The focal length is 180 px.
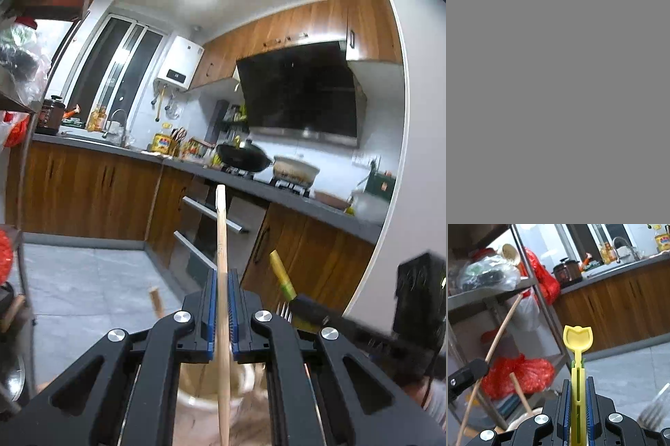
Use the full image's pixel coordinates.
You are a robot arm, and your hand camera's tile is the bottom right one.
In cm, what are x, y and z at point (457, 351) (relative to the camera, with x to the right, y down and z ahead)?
(-28.6, 4.3, 43.7)

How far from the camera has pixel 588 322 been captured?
1668 mm

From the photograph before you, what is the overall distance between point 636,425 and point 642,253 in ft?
6.598

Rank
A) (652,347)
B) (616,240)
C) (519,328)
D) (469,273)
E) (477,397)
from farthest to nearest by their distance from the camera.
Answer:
1. (616,240)
2. (652,347)
3. (519,328)
4. (469,273)
5. (477,397)

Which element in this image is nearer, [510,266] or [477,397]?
[477,397]

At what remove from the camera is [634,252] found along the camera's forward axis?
1630mm

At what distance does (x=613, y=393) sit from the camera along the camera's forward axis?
1.160 metres

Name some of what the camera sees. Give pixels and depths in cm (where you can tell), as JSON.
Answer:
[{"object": "glossy yellow plastic utensil", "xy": [578, 381], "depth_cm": 12.2}, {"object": "fork", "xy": [661, 404]}]

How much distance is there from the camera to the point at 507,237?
1.275 metres

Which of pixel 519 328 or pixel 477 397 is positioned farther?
pixel 519 328

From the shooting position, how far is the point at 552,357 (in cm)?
95.5

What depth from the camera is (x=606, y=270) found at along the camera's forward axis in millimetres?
1864

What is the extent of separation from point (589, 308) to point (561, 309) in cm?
27.9

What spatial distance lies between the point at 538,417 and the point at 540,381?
61.8 cm

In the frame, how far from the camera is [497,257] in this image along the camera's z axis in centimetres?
63.9

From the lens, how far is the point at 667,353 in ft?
4.194

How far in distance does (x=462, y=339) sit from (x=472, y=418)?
1.406 ft

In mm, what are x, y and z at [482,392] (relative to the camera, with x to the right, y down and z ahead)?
(-228, 163, 470)
